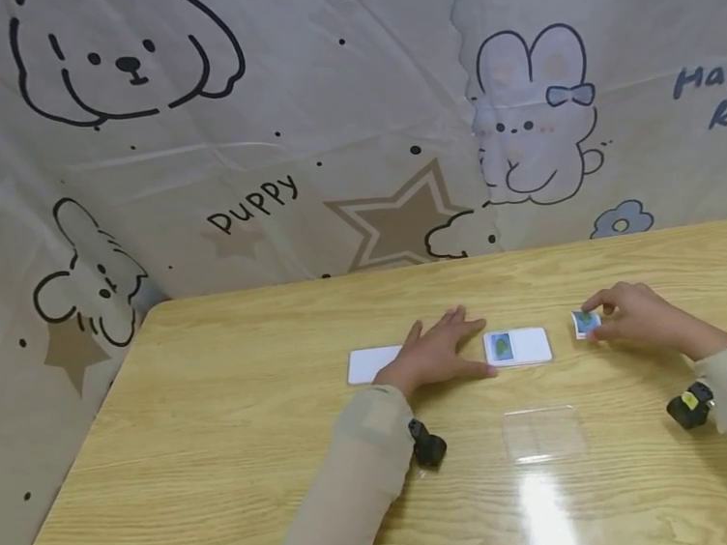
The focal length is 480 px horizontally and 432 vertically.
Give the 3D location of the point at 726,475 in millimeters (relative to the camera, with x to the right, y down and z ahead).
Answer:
(342, 213, 423)

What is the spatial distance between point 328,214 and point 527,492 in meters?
0.433

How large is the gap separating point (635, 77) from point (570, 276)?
0.944 feet

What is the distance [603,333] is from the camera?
1.714 feet

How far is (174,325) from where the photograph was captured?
30.04 inches

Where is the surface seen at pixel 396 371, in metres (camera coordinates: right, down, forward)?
(0.036, 0.117, 0.511)

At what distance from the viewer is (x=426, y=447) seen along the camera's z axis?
0.479 meters

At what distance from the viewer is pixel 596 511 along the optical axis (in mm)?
431

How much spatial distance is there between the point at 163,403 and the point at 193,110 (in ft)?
1.334

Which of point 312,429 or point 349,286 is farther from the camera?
point 349,286

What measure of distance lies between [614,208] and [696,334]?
0.263m

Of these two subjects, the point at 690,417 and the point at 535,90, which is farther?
the point at 535,90

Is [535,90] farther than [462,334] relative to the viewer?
No

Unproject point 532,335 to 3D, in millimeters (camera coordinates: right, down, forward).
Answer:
(210, 88, 573)

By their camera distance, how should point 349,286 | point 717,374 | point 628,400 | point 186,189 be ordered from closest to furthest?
point 717,374 < point 628,400 < point 186,189 < point 349,286

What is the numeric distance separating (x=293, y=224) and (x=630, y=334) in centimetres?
45.1

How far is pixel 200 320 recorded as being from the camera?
759 millimetres

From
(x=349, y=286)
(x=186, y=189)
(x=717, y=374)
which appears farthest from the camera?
(x=349, y=286)

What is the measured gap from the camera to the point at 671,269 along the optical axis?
59.9cm

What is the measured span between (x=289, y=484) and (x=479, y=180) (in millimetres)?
452

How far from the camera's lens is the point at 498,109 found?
536 millimetres

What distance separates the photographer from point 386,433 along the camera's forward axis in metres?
0.449

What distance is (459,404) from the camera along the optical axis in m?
0.542
